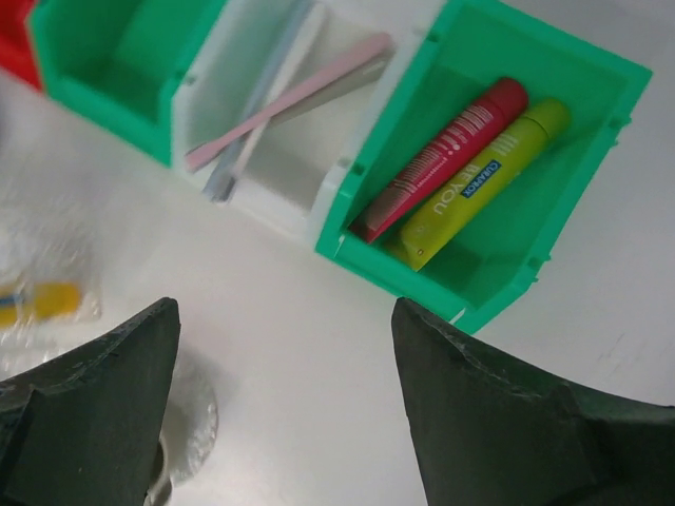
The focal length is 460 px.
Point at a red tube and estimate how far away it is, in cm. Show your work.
Pixel: (493, 111)
Edge pixels: (359, 234), (521, 86)
Apparent span = √((521 − 359)² + (234 − 86)²) = 219 px
True span ≈ 14.6 cm
Distance = focal length × true span ÷ apparent span = 460 × 14.6 ÷ 219 = 30.7 cm
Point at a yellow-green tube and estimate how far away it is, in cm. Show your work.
Pixel: (478, 183)
Edge pixels: (400, 257), (561, 102)
Apparent span = √((561 − 400)² + (257 − 102)²) = 223 px
True span ≈ 14.6 cm
Distance = focal length × true span ÷ apparent span = 460 × 14.6 ÷ 223 = 30.1 cm
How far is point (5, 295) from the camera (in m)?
0.295
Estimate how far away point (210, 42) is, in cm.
28.6
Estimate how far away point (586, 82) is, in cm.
26.4
